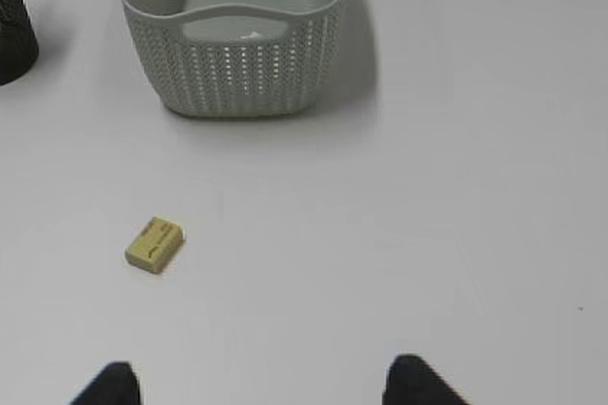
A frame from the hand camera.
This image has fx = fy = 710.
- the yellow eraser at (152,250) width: 2.4 centimetres
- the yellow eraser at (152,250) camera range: 40.9 centimetres
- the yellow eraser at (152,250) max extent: 3.4 centimetres
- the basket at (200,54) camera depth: 43.8 centimetres
